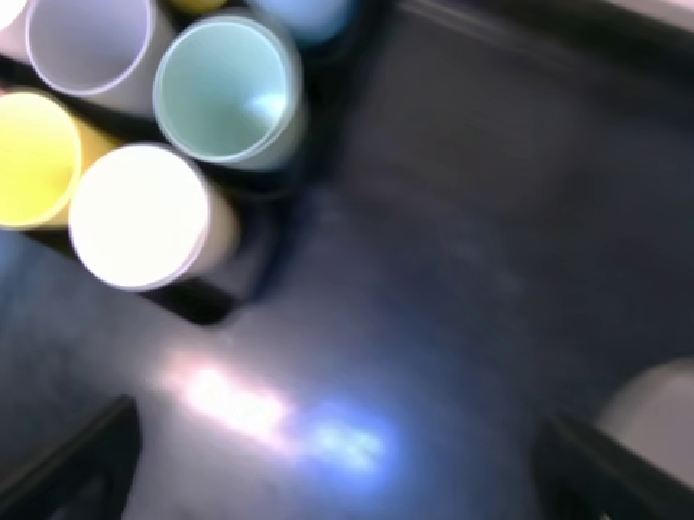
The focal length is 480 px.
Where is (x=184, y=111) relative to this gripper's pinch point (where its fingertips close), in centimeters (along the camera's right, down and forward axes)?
(-8.4, -10.9, 14.8)

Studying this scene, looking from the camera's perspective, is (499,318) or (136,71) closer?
(136,71)

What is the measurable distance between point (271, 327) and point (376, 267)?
8.2 centimetres

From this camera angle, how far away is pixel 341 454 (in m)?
0.31

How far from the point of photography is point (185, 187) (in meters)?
0.24

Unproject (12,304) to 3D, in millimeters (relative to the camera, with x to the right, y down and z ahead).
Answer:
(-248, 33, 345)

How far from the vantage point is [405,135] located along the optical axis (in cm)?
30.8

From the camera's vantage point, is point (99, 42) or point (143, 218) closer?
point (143, 218)

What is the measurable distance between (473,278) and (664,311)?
0.12 m

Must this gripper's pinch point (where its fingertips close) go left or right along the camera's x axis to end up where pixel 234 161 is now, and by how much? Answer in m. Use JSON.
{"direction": "left", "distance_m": 0.055}

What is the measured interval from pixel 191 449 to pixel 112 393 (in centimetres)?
7.1

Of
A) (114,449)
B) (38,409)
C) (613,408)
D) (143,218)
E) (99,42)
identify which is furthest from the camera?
(38,409)

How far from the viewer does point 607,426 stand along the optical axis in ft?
0.96

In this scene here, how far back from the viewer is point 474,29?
302 mm

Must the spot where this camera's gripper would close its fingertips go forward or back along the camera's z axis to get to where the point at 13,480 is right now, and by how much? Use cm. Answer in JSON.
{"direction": "back", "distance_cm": 3.4}

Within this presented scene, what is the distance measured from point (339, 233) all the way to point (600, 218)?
163mm

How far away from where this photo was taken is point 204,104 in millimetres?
258

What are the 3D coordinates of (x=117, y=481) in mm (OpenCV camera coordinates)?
(-43, 41, 87)

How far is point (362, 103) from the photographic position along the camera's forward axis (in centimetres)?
31.2

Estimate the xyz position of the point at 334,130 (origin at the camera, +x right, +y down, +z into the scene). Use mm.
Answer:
(-8, -86, 315)

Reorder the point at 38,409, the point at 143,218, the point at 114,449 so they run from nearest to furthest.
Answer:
1. the point at 114,449
2. the point at 143,218
3. the point at 38,409

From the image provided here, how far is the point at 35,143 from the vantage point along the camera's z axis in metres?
0.26

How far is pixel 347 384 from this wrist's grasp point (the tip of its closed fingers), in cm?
21.8

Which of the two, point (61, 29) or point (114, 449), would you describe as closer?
point (114, 449)

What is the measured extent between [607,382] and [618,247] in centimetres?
8.3

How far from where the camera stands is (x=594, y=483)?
7.4 cm

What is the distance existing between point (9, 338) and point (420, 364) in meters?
0.30
